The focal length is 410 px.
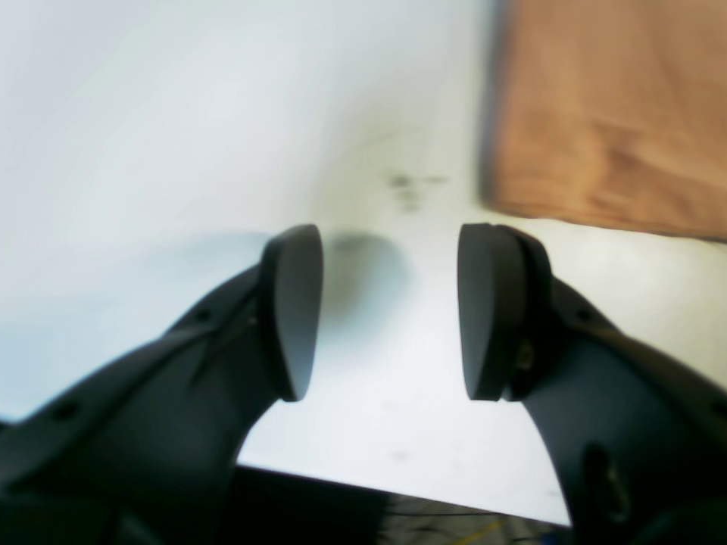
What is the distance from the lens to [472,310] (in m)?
0.096

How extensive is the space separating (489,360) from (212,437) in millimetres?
56

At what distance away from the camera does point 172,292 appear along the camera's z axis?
12.8 centimetres

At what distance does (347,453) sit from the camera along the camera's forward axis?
5.26 inches

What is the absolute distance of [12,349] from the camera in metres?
0.124

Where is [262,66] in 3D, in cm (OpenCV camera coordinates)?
(-3.0, -6.3, 12.8)

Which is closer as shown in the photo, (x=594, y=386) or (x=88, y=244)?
(x=594, y=386)

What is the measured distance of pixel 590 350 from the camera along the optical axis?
0.069 metres

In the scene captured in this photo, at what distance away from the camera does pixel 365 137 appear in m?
0.132

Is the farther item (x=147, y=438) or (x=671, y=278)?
(x=671, y=278)

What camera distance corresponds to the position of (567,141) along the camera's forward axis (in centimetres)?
13.9

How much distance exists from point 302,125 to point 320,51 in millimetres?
24

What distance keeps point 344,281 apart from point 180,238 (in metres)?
0.050

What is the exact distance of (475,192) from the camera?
0.136 metres

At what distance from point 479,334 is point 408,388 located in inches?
2.11

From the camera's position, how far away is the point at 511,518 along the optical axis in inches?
5.51

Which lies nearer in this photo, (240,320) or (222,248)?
(240,320)

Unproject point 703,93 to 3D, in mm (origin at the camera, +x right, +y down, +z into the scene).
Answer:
(130, -69, 145)

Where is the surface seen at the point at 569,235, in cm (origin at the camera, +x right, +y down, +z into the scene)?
(7.3, -1.3, 14.0)

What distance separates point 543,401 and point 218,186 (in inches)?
4.20

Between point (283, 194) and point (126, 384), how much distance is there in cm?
7.8
